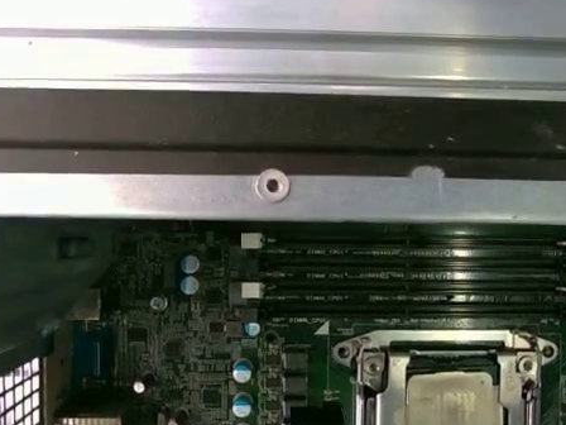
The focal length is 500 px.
Question: Out of the spot at pixel <100, 180> and the cpu at <456, 418>, which one is the farther away? Answer in a sentence.
Answer: The cpu at <456, 418> is further away.

Question: Estimate the distance from the camera to the spot at pixel <229, 420>. Answer in a sentence.
Answer: I'd estimate 21.8cm.

Question: Not the pixel distance, the real one: how far is the cpu at <456, 418> from the spot at pixel <516, 220>? Tell me briefly.
Answer: ~17.0cm

